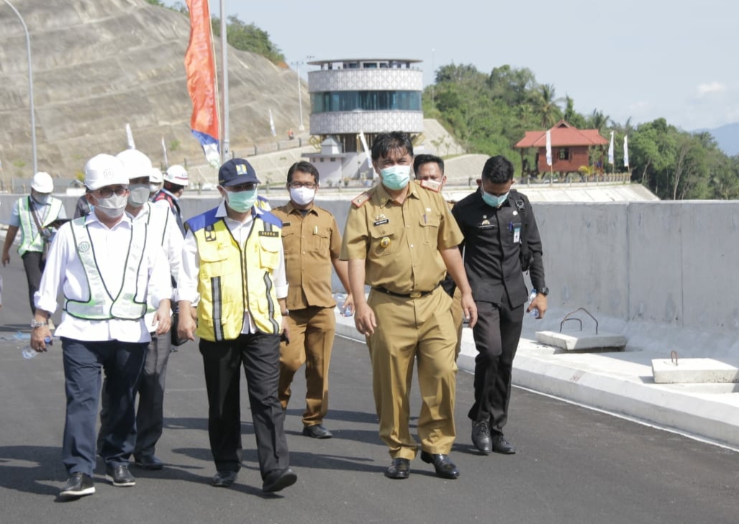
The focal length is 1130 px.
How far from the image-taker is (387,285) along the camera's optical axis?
23.6ft

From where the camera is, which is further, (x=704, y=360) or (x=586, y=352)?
(x=586, y=352)

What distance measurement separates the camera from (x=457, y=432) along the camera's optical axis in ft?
28.4

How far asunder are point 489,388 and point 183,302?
7.77 ft

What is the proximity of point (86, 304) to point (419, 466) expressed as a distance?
2.45 m

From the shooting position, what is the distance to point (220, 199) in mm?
24500

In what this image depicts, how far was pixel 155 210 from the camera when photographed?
7.16 m

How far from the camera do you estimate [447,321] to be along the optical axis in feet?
24.0

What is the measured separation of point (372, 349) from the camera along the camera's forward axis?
7332mm

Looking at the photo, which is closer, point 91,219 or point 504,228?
point 91,219

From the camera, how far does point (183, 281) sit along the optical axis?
22.6 feet

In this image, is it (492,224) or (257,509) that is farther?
(492,224)

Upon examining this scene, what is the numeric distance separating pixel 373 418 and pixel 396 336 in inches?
88.5

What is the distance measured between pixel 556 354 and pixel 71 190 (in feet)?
166

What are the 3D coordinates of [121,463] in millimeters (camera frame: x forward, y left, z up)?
(7094, 1557, -1263)

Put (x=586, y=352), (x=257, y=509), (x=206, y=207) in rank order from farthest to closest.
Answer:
1. (x=206, y=207)
2. (x=586, y=352)
3. (x=257, y=509)

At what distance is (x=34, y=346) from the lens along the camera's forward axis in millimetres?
6840

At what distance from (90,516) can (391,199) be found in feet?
8.71

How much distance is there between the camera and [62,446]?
7527 millimetres

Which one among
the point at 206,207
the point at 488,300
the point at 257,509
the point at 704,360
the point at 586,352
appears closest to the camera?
the point at 257,509

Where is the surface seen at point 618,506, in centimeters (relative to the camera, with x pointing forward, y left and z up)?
(648, -143, -140)

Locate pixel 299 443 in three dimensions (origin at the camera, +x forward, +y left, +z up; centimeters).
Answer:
(831, 51, -133)

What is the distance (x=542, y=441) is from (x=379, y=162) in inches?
98.1
